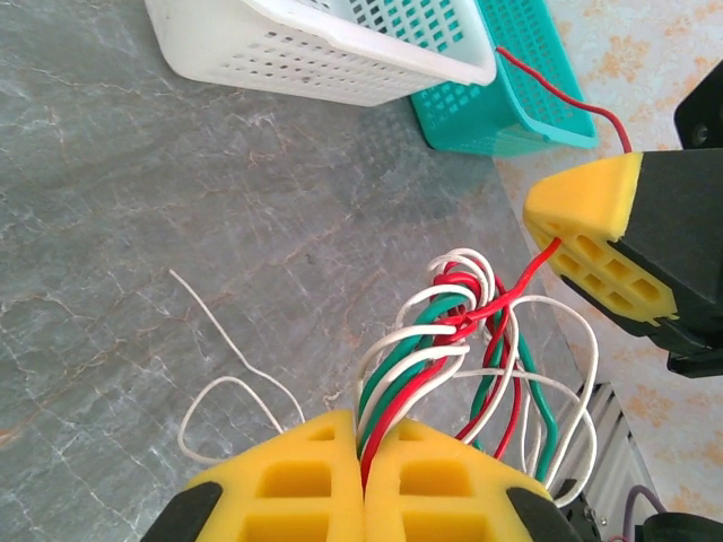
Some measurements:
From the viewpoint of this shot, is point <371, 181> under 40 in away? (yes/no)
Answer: Yes
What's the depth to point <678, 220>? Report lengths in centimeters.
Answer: 14.4 cm
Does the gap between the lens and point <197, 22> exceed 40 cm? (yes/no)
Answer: No
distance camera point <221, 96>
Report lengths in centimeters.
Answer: 28.5 cm
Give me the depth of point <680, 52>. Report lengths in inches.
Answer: 19.5 in
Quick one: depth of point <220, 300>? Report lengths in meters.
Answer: 0.241 m
